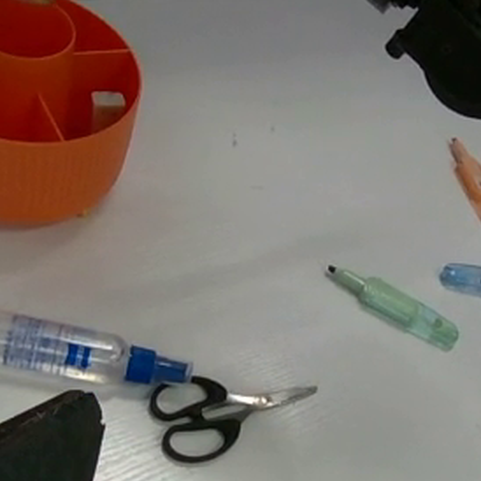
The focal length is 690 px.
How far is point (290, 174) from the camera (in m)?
0.587
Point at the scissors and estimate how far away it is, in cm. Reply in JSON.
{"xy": [220, 415], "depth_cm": 44.5}
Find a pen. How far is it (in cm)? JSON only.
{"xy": [380, 297], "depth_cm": 53.8}
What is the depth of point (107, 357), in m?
0.412
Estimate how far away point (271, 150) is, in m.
0.594
